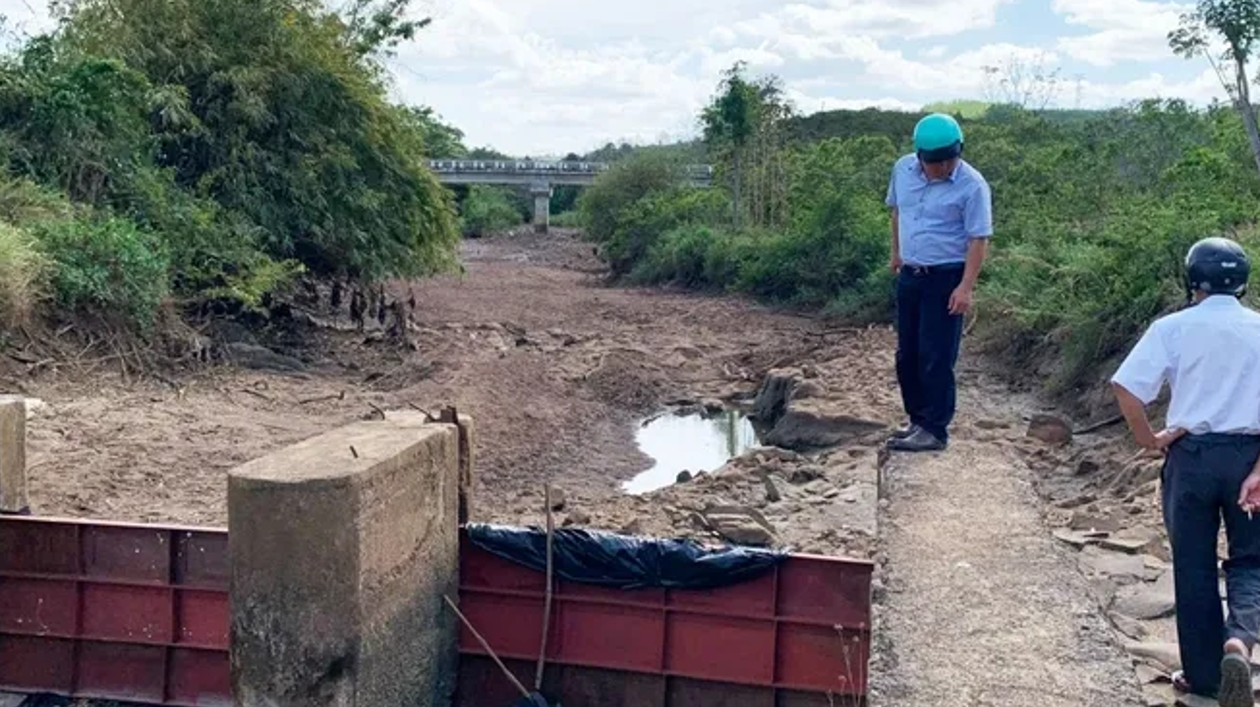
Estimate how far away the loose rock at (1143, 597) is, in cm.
679.3
